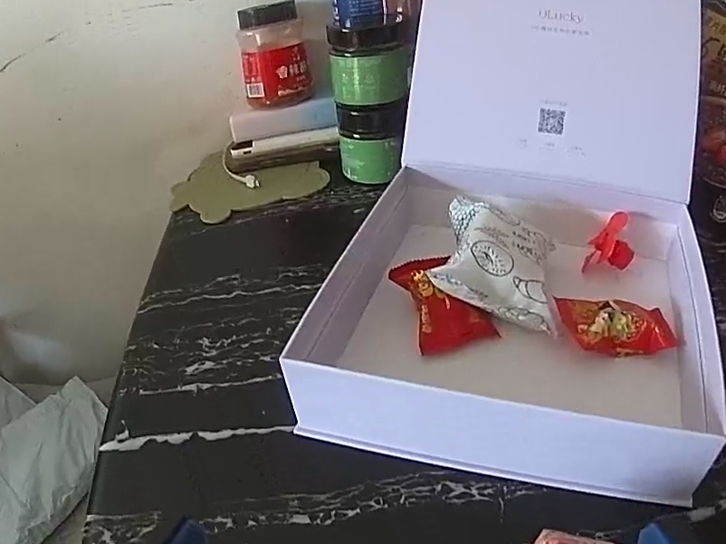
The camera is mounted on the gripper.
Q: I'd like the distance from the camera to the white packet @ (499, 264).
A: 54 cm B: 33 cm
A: B
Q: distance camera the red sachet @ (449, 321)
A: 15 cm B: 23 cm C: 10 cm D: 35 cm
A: D
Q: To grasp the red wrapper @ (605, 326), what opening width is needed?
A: 4 cm
